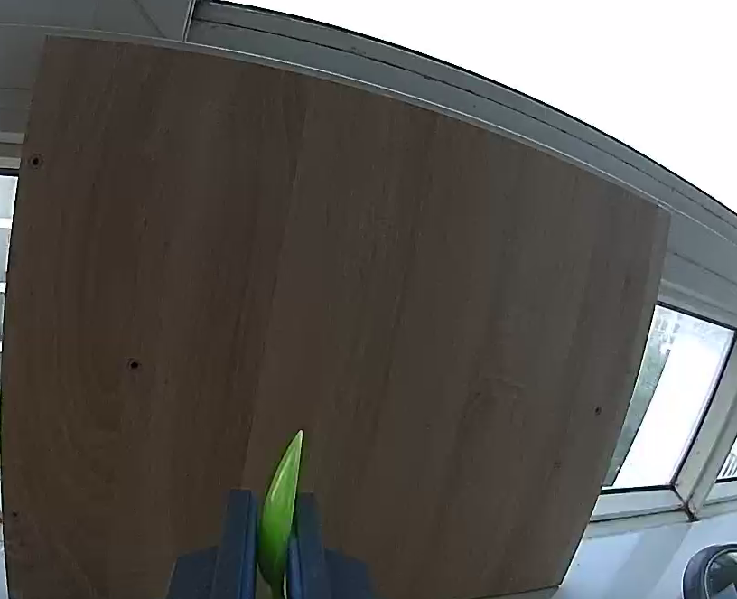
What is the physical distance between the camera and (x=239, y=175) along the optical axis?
0.34 m

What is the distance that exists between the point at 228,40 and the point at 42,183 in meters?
0.18

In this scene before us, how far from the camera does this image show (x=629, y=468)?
762 mm

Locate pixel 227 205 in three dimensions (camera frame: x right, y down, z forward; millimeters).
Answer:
(-86, -60, 335)

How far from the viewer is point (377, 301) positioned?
1.267ft

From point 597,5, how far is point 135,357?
588 mm

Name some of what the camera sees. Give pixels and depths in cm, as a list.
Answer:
- green spoon (281, 502): 10.6 cm
- wooden board (311, 338): 37.1 cm

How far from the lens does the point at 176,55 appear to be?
1.006ft

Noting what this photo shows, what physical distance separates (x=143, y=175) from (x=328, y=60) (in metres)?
0.18

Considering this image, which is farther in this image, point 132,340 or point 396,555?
point 396,555

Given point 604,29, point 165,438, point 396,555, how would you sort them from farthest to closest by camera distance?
point 604,29 → point 396,555 → point 165,438

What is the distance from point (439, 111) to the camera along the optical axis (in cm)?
38.6

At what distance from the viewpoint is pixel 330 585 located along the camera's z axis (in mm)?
81

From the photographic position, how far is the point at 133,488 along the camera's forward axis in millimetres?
339

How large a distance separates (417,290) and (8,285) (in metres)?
0.28

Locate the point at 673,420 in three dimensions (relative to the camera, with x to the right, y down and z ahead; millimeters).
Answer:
(492, 171, 773)

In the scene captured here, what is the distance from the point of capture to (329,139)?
354 mm

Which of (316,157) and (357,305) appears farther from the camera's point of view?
(357,305)
